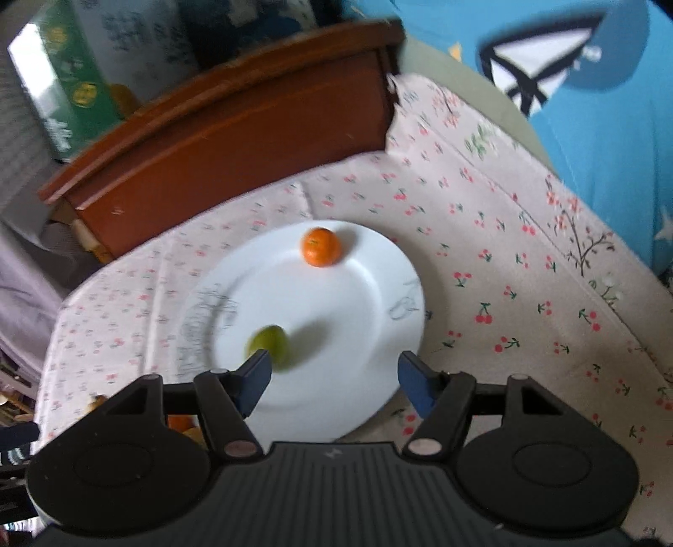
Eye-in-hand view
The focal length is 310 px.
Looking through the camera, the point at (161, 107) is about 25.6 cm away.
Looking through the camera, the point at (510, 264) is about 21.6 cm away.
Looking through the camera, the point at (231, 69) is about 24.9 cm away.
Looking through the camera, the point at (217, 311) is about 26.5 cm away.
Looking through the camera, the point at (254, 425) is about 18.6 cm away.
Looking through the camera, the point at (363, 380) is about 18.9 cm away.
